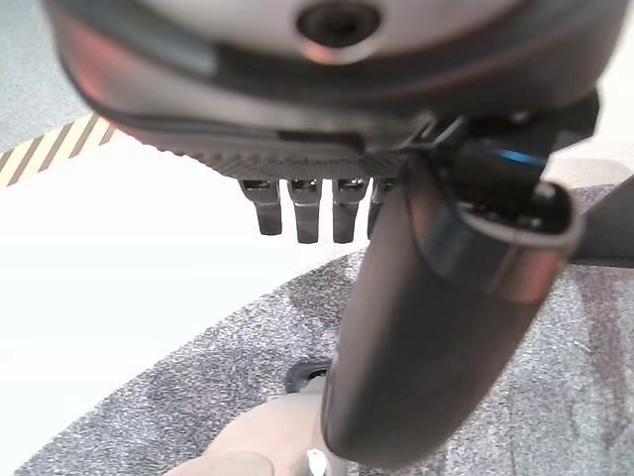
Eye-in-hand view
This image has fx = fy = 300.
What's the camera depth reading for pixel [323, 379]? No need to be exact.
17 inches.
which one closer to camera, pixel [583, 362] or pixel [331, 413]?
Pixel [331, 413].
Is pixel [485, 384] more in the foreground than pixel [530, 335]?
Yes.
